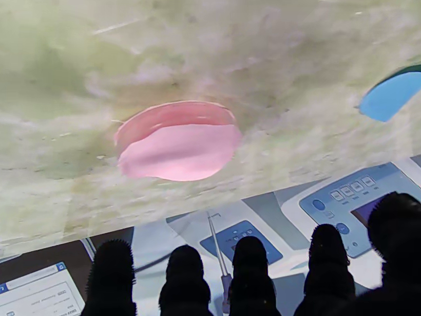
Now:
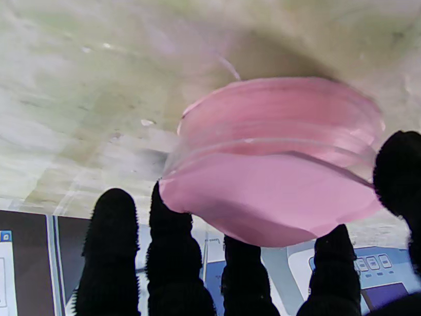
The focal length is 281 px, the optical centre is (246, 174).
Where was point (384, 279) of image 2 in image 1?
[371, 196]
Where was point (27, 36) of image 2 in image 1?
[27, 145]
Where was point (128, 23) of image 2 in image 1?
[64, 125]
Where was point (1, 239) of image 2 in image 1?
[58, 269]
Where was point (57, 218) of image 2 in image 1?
[89, 238]
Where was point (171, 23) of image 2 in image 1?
[81, 118]
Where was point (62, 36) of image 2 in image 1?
[41, 139]
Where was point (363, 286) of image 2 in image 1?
[354, 207]
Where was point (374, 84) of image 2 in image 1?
[189, 100]
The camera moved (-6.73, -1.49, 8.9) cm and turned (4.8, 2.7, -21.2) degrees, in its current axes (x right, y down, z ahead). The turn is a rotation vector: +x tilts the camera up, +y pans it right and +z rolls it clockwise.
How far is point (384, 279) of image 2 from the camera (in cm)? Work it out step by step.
Same point in image 1: (371, 196)
Lens distortion: small
Corrected for the turn = (371, 196) rotated by (-4.8, -2.7, 21.2) degrees = (337, 260)
Shift in x = 337 − 384 = -47 px
Pixels from centre = 337 − 246 = 91 px
Depth = (focal length × move right − pixels from centre × move ahead) / shift = (281 × (-6.73) − 91 × 8.9) / (-47) = (-1891.13 − 809.9) / (-47) = -2701.03 / (-47) = 57.5 cm
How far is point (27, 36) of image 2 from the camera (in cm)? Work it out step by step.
Same point in image 1: (27, 145)
Lens distortion: small
Corrected for the turn = (27, 145) rotated by (-4.8, -2.7, 21.2) degrees = (31, 86)
Shift in y = 86 − 36 = 50 px
Pixels from centre = 86 − 174 = -88 px
Depth = (focal length × move down − pixels from centre × move ahead) / shift = (281 × (-1.49) − (-88) × 8.9) / 50 = (-418.69 − (-783.2)) / 50 = 364.51 / 50 = 7.3 cm
